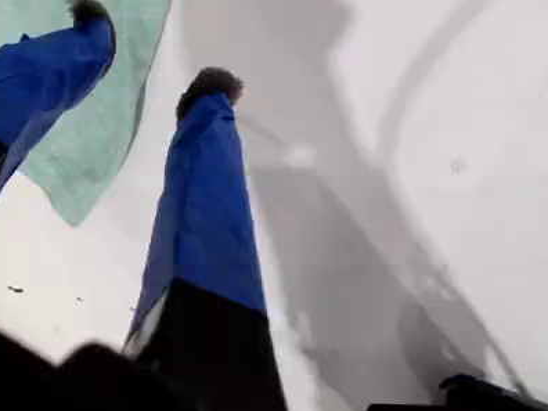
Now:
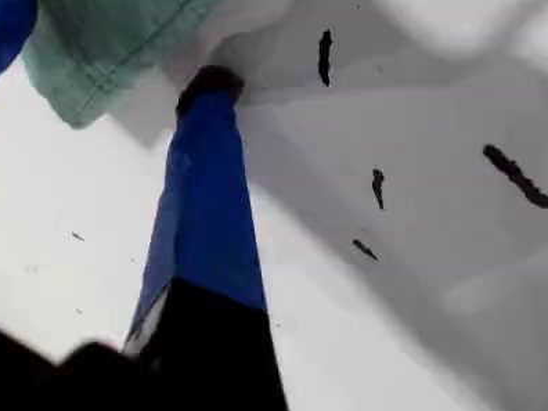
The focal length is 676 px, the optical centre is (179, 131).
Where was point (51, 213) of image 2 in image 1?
[72, 286]
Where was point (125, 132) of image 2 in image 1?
[115, 224]
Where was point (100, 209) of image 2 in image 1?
[100, 275]
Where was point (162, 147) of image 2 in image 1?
[133, 229]
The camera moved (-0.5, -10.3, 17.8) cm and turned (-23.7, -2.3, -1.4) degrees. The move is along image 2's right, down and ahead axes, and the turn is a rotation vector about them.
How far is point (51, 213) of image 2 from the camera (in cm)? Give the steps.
Same point in image 1: (72, 286)
Lens distortion: small
Corrected for the turn = (72, 286) rotated by (23.7, 2.3, 1.4) degrees = (100, 0)
Disparity in y = 0 − 213 = -213 px
Pixels from centre = 0 − 131 = -131 px
Depth = (focal length × move down − pixels from centre × move ahead) ÷ disparity = (676 × (-10.3) − (-131) × 17.8) ÷ (-213) = (-6962.8 − (-2331.8)) ÷ (-213) = -4631 ÷ (-213) = 21.7 cm
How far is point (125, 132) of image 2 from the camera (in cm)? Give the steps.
Same point in image 1: (115, 224)
Lens distortion: small
Corrected for the turn = (115, 224) rotated by (23.7, 2.3, 1.4) degrees = (142, -62)
Disparity in y = -62 − 132 = -194 px
Pixels from centre = -62 − 131 = -193 px
Depth = (focal length × move down − pixels from centre × move ahead) ÷ disparity = (676 × (-10.3) − (-193) × 17.8) ÷ (-194) = (-6962.8 − (-3435.4)) ÷ (-194) = -3527.4 ÷ (-194) = 18.2 cm
